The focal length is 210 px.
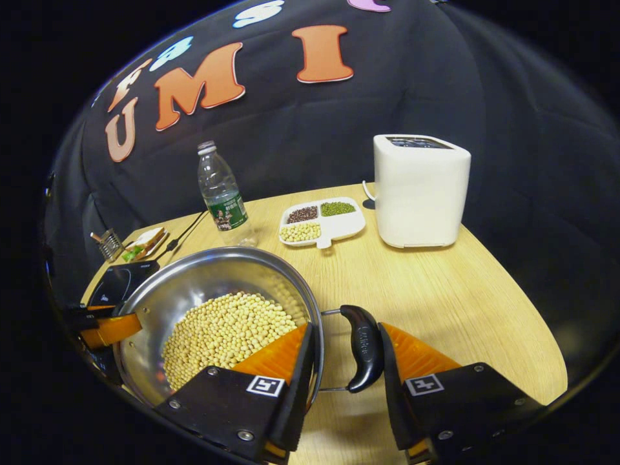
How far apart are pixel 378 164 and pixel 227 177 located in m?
0.226

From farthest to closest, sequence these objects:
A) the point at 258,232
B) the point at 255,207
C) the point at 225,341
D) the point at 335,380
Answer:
the point at 255,207
the point at 258,232
the point at 225,341
the point at 335,380

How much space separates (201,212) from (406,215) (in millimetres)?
573

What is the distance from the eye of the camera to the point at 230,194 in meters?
0.305

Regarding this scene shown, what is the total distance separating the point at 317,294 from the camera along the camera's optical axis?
24.3 cm

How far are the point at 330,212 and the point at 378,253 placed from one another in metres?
0.147

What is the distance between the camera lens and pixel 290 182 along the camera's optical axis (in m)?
0.612

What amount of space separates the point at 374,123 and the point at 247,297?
576 millimetres

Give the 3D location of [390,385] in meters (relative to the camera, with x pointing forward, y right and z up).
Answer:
(0.062, 0.032, -0.077)

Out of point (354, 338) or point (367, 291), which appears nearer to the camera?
point (354, 338)

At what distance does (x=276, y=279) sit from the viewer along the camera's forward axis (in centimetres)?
20.2

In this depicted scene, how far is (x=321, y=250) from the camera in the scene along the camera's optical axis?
316 mm

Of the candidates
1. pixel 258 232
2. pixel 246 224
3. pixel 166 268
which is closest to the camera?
pixel 166 268

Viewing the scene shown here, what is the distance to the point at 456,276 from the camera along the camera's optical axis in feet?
0.676

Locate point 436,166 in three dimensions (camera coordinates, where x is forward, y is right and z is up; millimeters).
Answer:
(190, 139, 87)

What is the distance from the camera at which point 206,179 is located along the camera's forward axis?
28.4cm

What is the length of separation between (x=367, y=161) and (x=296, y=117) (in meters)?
0.260

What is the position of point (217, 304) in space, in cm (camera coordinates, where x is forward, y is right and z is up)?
(23.1, -12.1, -10.1)

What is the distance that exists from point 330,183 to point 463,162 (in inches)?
17.94

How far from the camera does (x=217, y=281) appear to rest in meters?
0.240

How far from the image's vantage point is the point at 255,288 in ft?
0.755

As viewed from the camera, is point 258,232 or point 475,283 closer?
point 475,283

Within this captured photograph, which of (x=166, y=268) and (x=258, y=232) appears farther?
(x=258, y=232)
